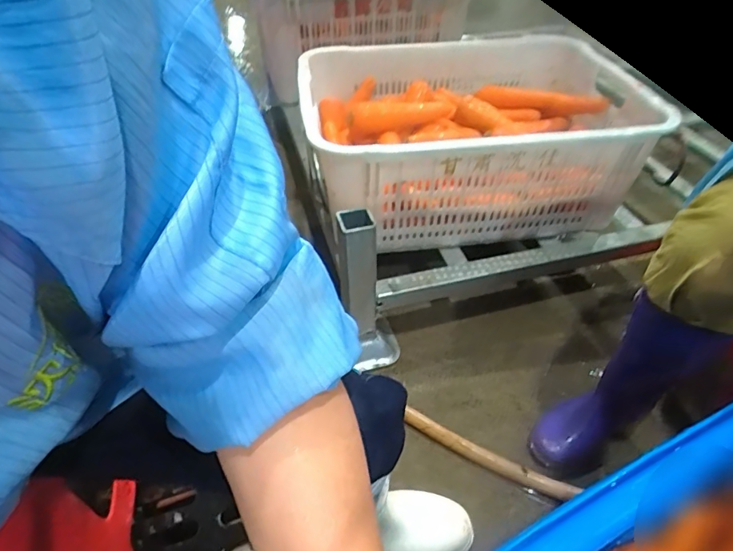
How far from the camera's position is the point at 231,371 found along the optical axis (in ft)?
0.750

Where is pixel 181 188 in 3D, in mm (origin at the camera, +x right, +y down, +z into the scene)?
(-76, -36, 194)

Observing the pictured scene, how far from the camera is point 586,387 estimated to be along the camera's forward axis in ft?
2.707

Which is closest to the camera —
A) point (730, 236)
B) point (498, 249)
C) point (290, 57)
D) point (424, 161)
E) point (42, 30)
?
point (42, 30)

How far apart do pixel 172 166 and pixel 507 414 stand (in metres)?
0.736

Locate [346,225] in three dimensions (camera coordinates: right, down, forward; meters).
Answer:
(-0.028, -0.072, 0.679)

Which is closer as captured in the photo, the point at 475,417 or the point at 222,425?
the point at 222,425

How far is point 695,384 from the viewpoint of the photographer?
0.628 meters

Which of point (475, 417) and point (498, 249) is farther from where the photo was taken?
point (498, 249)

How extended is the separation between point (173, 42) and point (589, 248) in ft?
2.765

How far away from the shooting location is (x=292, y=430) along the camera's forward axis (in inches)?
9.38

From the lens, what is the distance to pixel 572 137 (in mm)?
705

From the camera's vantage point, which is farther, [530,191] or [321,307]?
[530,191]

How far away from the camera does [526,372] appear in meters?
0.847

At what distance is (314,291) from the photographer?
245 mm

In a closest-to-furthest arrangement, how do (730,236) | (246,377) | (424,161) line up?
(246,377) → (730,236) → (424,161)

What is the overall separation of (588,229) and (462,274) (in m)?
0.296

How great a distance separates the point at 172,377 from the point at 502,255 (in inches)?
28.37

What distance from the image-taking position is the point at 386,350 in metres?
0.864

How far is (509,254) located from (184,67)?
2.471 feet

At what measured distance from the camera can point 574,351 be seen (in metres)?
0.894

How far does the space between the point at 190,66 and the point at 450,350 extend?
0.753 m

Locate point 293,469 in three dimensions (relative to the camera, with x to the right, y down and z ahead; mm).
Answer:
(-36, 95, 232)
